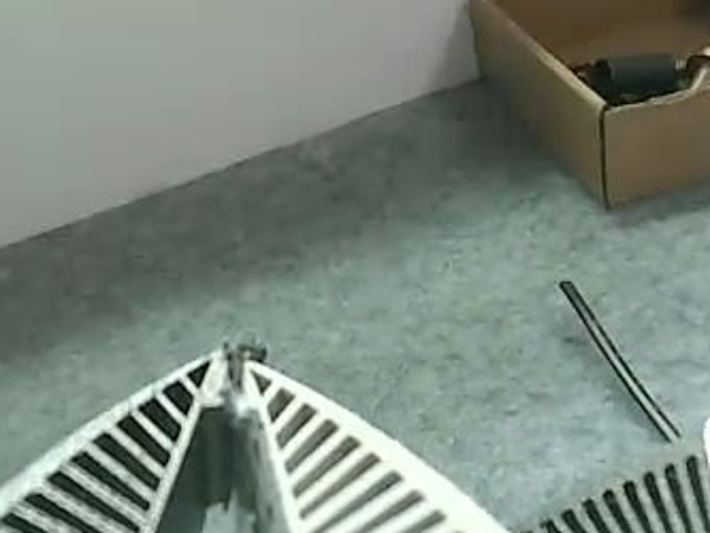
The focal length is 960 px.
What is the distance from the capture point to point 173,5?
0.460 meters

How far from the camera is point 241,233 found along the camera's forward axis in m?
0.461

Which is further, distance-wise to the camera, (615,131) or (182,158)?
(182,158)

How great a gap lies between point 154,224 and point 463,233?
6.24 inches

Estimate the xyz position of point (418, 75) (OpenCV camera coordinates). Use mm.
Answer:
(35, -105, 528)

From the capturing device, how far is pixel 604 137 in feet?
1.323

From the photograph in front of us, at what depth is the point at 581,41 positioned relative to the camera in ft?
1.782

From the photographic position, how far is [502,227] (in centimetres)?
42.7

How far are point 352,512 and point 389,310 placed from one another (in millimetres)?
303

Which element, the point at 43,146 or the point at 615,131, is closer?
the point at 615,131

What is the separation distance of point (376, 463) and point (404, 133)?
16.54 inches

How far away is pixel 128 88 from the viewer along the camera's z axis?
18.64 inches

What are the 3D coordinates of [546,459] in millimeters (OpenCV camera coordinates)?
(62, 62, 322)

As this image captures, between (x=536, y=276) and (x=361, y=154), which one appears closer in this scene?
(x=536, y=276)

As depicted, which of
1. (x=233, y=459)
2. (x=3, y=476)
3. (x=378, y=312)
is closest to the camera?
(x=233, y=459)

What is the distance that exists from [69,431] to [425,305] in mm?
150

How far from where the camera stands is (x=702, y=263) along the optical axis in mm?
386

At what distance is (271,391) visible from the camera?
0.115m

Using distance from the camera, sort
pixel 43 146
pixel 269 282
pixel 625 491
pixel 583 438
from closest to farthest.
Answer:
pixel 625 491 < pixel 583 438 < pixel 269 282 < pixel 43 146

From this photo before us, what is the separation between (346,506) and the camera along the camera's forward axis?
0.094m

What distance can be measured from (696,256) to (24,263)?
31.1 centimetres

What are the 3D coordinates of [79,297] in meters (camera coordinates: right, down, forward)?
(-0.129, 0.015, 0.443)

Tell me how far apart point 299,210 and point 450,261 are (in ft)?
0.293
